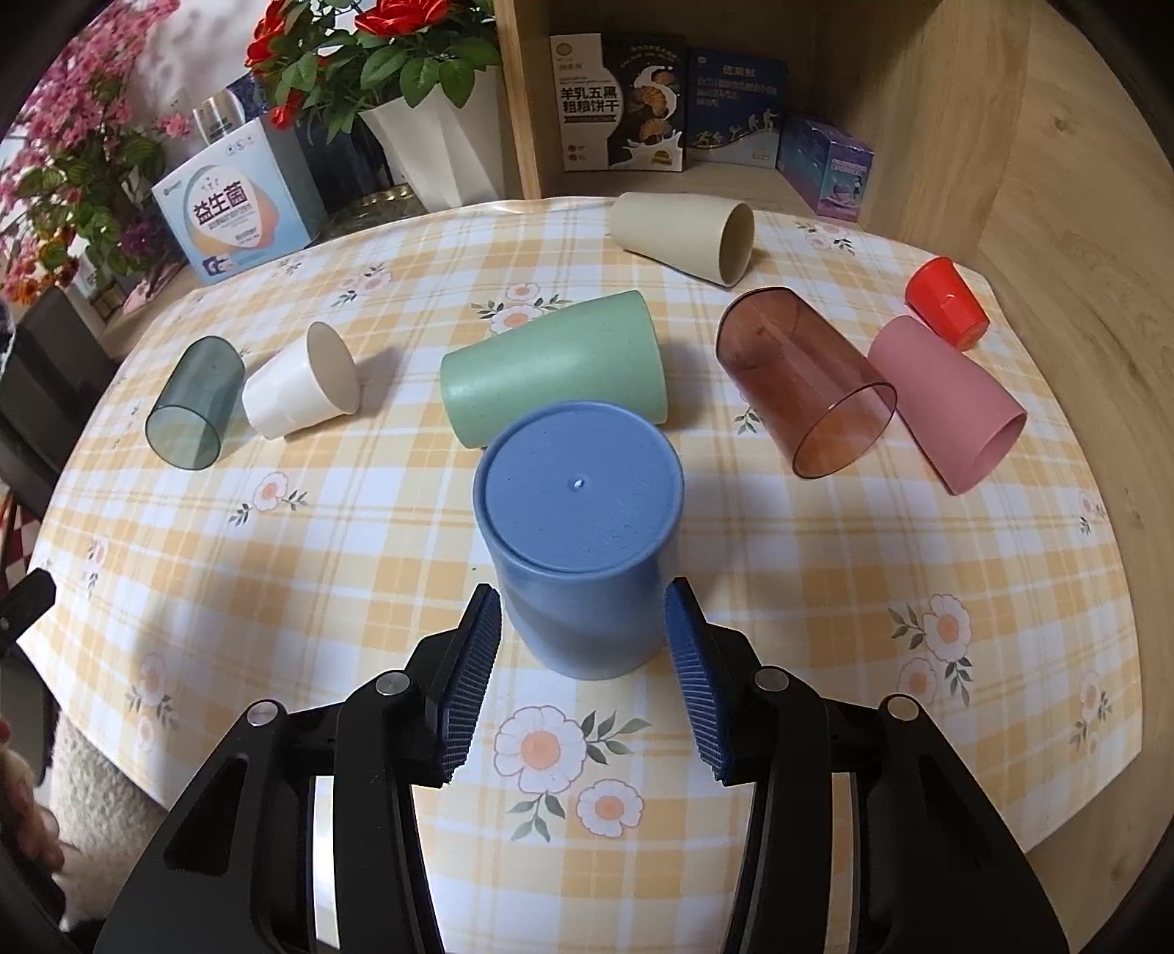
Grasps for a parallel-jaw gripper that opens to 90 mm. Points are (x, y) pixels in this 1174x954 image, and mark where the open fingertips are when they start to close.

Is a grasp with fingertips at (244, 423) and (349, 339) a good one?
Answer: Yes

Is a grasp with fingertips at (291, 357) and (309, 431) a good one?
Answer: Yes

